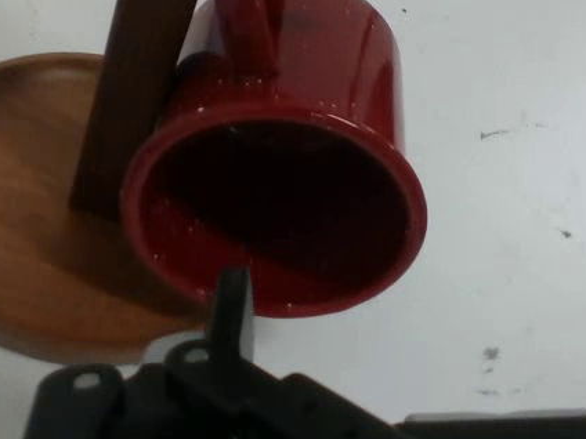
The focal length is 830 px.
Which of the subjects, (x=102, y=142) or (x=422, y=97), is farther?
(x=422, y=97)

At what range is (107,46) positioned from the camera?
10.29 inches

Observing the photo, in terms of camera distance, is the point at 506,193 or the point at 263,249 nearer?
the point at 263,249

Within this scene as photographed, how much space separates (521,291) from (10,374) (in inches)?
9.65

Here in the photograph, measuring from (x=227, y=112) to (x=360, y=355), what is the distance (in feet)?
0.529

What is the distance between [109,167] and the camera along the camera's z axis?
0.304 meters

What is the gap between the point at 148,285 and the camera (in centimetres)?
32.4

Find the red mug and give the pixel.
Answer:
[295, 126]

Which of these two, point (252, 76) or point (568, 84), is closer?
point (252, 76)

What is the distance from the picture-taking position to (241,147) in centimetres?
35.2

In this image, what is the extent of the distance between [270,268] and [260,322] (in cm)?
5.1

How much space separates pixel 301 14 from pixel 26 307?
0.143 m

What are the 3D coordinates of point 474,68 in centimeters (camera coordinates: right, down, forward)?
(11.2, -9.4, 51.4)

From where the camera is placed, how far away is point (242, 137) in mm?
355

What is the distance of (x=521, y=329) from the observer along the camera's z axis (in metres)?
0.407

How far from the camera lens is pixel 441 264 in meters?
0.412

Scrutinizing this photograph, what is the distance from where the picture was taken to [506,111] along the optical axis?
0.501 metres

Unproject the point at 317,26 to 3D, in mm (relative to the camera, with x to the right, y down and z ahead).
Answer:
(8, -63, 271)
